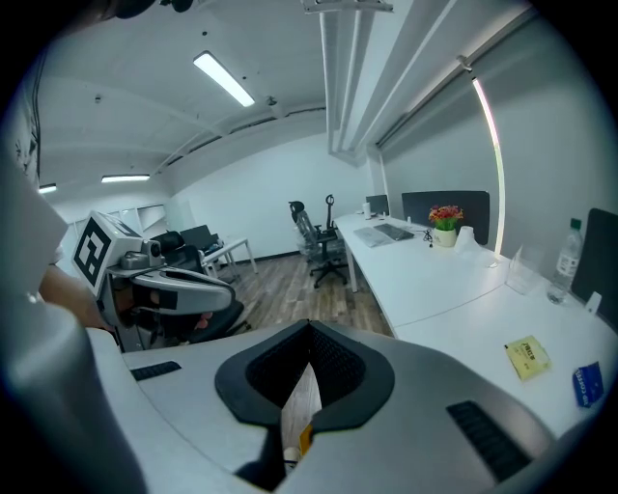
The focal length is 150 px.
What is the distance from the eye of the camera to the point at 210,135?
265.6 cm

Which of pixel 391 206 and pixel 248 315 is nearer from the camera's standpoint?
pixel 248 315

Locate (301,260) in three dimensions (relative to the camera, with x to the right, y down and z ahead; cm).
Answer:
(-17.2, 19.5, 304.1)

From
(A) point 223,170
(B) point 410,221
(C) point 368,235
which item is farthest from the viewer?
(A) point 223,170

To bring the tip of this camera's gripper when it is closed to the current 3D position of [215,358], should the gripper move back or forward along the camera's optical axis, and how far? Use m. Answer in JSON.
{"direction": "back", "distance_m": 0.056}

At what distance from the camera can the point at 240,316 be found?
1604mm

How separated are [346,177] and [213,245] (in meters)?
2.825

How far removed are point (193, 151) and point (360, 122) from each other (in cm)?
407.4

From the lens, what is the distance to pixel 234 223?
3287mm

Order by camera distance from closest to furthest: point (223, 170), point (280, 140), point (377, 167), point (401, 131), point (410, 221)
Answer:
point (410, 221) → point (401, 131) → point (377, 167) → point (280, 140) → point (223, 170)

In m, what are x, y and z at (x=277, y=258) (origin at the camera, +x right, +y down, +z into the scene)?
(-0.792, 0.181, 3.530)

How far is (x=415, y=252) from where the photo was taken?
598 millimetres

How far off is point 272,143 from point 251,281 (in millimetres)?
2887

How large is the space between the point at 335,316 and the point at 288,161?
9.776ft

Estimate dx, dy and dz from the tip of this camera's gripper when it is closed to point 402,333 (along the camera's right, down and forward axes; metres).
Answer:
(0.211, 0.130, 0.161)

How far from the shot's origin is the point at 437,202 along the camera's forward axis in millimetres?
669

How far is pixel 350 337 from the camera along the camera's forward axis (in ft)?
0.259

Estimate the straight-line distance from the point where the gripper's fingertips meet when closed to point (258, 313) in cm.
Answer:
177.8

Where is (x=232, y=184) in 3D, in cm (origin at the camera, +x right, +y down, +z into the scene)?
(-180.8, -153.9, 300.6)

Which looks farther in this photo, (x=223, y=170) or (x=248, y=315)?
(x=223, y=170)

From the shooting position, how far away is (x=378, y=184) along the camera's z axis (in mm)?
2046

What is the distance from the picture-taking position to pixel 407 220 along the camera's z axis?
3.596 feet

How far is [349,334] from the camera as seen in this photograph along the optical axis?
8.3 cm

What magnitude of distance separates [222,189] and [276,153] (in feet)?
5.057

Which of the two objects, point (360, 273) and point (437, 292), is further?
point (360, 273)

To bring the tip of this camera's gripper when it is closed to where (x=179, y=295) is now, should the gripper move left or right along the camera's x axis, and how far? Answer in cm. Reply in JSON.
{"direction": "left", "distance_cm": 12.3}

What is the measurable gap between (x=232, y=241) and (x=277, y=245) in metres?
1.020
